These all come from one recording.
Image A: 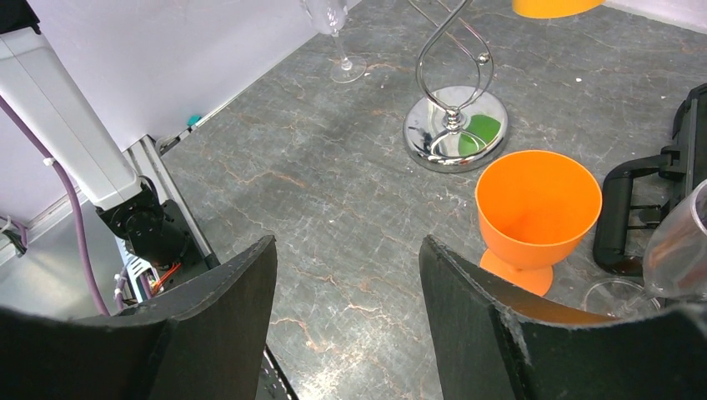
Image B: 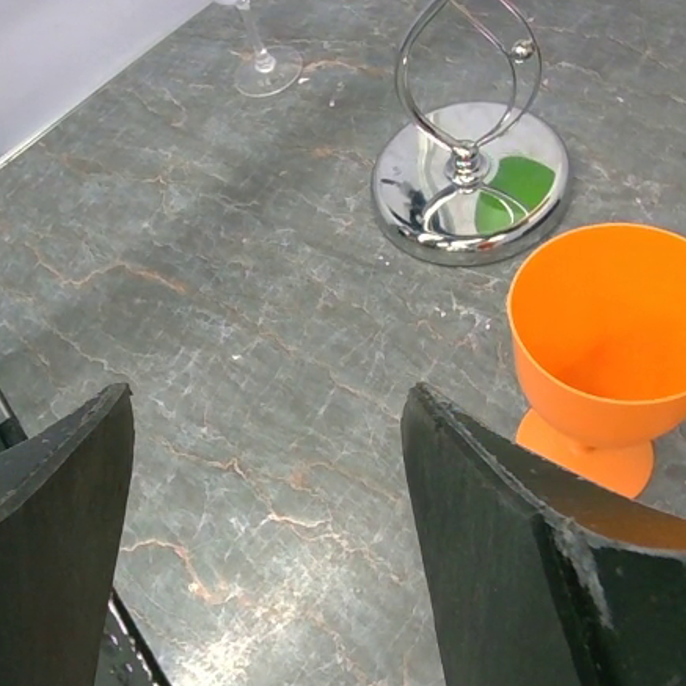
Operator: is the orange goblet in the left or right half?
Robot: Right
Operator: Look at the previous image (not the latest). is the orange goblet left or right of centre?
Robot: Right
